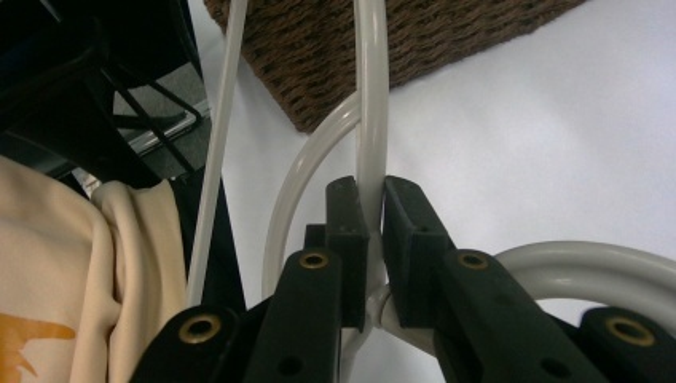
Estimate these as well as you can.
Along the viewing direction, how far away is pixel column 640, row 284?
Approx. 81 millimeters.

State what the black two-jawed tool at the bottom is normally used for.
It is used for gripping and picking up objects.

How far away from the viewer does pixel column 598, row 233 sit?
Approx. 193 millimeters.

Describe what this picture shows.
A black gripper closes around a pale, glossy tubular item above a white surface, with a brown woven object at the top and a cream cloth at the left.

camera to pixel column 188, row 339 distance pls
Approx. 54 millimeters.

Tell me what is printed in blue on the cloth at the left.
The print is orange, not blue.

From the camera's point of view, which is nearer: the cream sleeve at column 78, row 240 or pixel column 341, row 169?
Pixel column 341, row 169.

